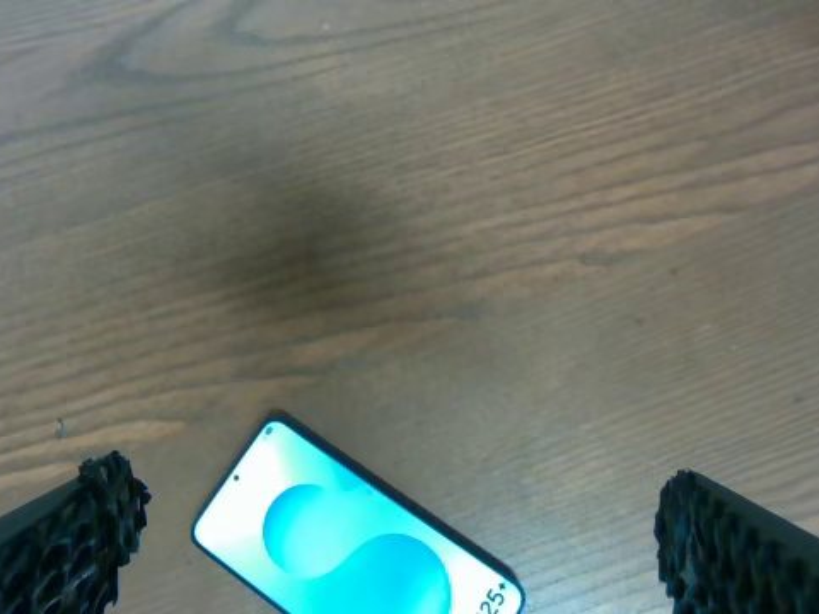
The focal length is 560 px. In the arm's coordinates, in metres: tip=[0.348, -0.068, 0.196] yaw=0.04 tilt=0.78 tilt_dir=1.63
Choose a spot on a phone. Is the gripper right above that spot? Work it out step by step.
Phone: at (362, 538)
Going straight down, the gripper lands at: (403, 498)
Error right in the image ≈ -0.021 m
Error up in the image ≈ -0.018 m
Image right, in the arm's axes = (cos(yaw), sin(yaw)) = (cos(0.04), sin(0.04)) = (0.999, 0.040)
Image up, in the arm's axes = (-sin(yaw), cos(yaw)) = (-0.040, 0.999)
Move = error right × image right + error up × image up = -0.021 × (0.999, 0.040) + (-0.018) × (-0.040, 0.999) = (-0.020, -0.019) m
New position = tip + move = (0.348, -0.068) + (-0.020, -0.019) = (0.328, -0.087) m
Distance to move = √((-0.020)² + (-0.019)²) = 0.028 m
Lined up (within 0.02 m)? 0.028 ≥ 0.02, so no
